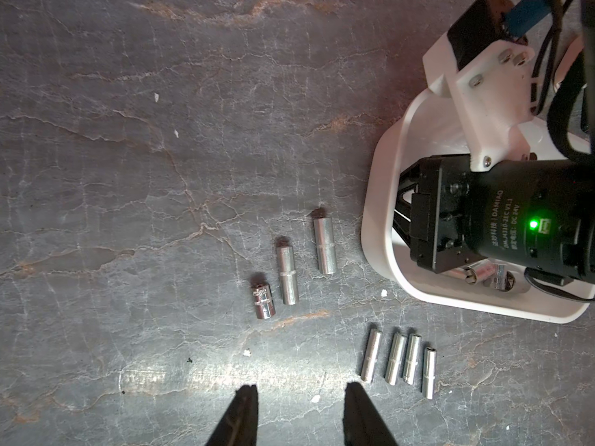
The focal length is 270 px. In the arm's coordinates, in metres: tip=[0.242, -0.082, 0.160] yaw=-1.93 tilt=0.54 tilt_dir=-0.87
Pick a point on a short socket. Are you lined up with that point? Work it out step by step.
Short socket: pixel (263, 300)
Where the gripper would land: (252, 302)
Gap right in the picture ≈ 0.009 m
Gap up in the picture ≈ 0.004 m
Picture right, in the arm's axes = (cos(yaw), sin(yaw)) = (cos(-1.93), sin(-1.93)) = (-0.352, -0.936)
Picture up, in the arm's axes = (-sin(yaw), cos(yaw)) = (0.936, -0.352)
Move = gap right · picture right + gap up · picture up = 0.009 · (-0.352, -0.936) + 0.004 · (0.936, -0.352) = (0.001, -0.010) m
Target = tip + move = (0.242, -0.082) + (0.001, -0.010) = (0.243, -0.092) m
Distance to move = √(0.001² + (-0.010)²) = 0.010 m
Lined up (within 0.02 m)? 0.010 < 0.02, so yes
